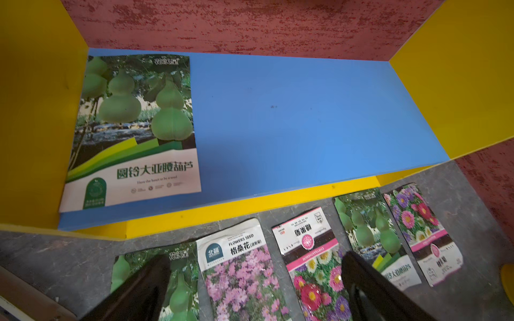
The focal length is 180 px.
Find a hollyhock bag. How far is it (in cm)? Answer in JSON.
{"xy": [234, 259], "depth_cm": 28.7}
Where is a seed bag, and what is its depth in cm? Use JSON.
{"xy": [436, 252], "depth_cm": 37.4}
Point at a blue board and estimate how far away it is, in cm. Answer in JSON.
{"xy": [300, 123], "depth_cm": 24.2}
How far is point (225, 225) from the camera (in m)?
0.31
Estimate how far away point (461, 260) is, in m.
0.38
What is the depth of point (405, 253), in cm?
35.5
